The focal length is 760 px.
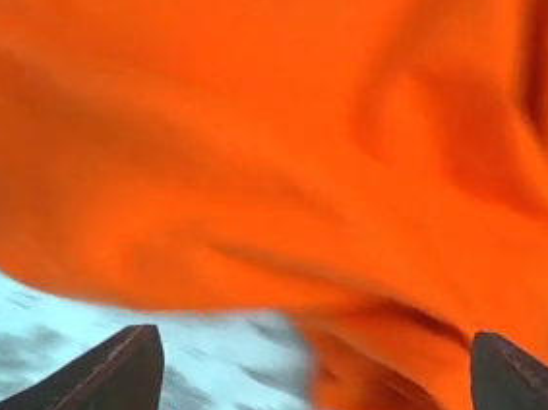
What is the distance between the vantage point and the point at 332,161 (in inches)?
11.66

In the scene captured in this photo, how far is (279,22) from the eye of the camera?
11.31 inches

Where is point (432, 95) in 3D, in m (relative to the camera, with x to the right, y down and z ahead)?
(0.060, -0.041, 0.288)

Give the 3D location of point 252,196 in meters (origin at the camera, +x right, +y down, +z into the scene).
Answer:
(-0.007, -0.003, 0.272)

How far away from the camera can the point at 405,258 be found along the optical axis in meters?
0.272

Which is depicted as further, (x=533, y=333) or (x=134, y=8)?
(x=533, y=333)

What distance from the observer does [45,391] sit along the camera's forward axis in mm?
108

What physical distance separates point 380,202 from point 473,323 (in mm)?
59

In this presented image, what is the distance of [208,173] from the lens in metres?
0.276

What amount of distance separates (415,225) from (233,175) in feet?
0.233

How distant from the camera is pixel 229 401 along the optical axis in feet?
1.038

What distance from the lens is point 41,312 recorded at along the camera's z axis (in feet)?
0.951

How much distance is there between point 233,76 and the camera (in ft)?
0.939

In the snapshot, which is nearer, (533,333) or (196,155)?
(196,155)

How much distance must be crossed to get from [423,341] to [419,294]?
0.074 ft

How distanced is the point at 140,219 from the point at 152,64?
56mm

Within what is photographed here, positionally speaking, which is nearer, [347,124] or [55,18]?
[55,18]

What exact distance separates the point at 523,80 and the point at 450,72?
28mm

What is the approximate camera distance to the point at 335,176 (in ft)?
0.948

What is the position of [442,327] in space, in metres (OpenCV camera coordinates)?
(0.064, 0.047, 0.282)

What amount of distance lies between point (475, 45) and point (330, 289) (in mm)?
103
